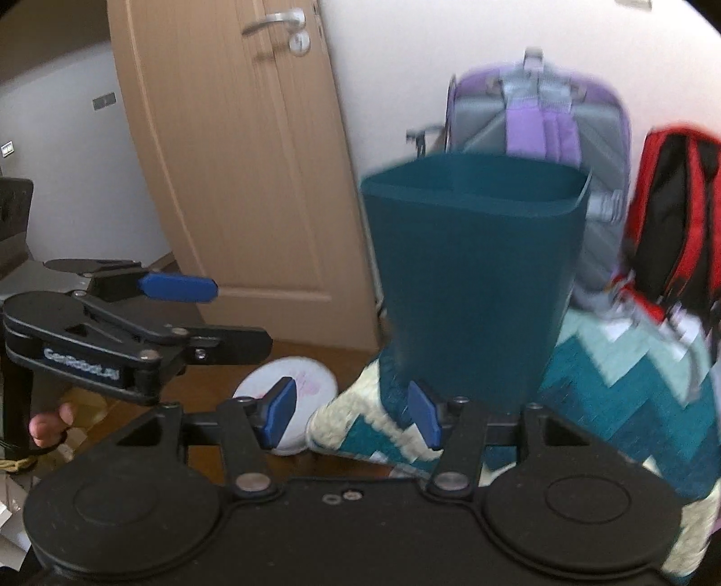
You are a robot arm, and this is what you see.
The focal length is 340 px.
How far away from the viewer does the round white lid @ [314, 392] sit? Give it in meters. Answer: 0.766 meters.
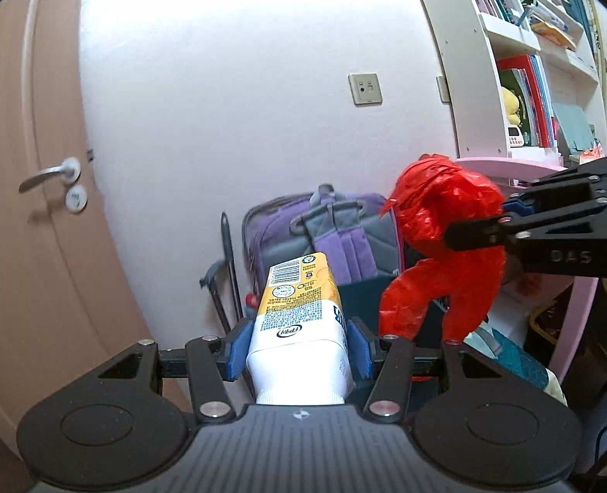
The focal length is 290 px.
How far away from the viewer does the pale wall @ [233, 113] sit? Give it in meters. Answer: 0.605 meters.
